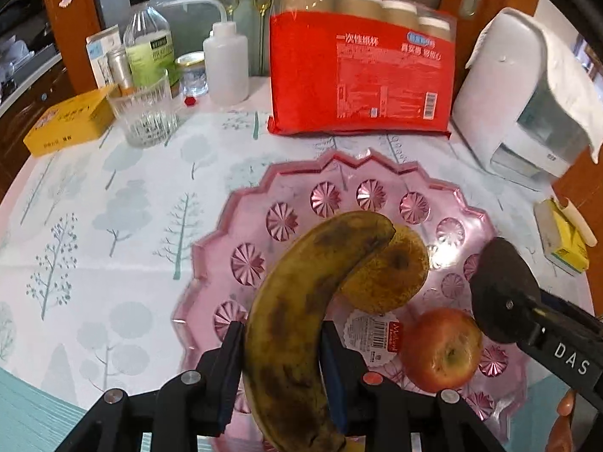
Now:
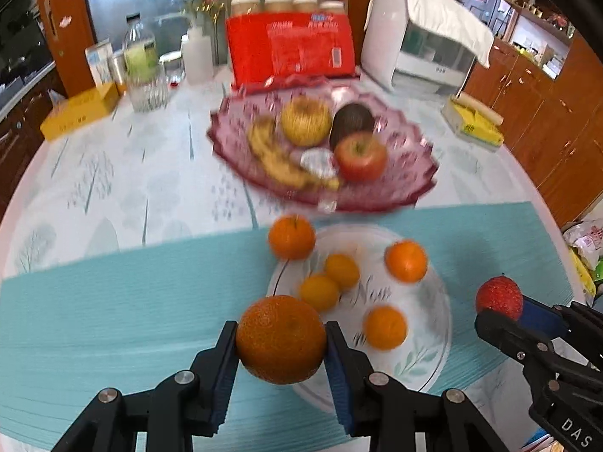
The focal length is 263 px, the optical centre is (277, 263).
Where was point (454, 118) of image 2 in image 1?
[550, 230]
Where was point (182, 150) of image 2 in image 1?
[166, 253]
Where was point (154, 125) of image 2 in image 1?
[142, 181]
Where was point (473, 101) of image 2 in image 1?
[577, 215]
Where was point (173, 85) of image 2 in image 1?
[189, 104]
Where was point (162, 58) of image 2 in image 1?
[180, 60]
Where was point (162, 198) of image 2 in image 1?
[127, 347]
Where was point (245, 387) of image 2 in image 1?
out of view
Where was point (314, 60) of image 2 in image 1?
[399, 105]
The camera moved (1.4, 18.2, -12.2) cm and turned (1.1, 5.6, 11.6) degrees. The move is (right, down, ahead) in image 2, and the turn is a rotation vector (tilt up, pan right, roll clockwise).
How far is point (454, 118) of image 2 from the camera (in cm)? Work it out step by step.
Match in image 1: (550, 230)
Lens distortion: too large to triangulate
Depth ≈ 41.0 cm
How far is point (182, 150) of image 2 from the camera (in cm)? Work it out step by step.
Match in image 1: (166, 253)
Lens distortion: too large to triangulate
Depth ≈ 33.9 cm
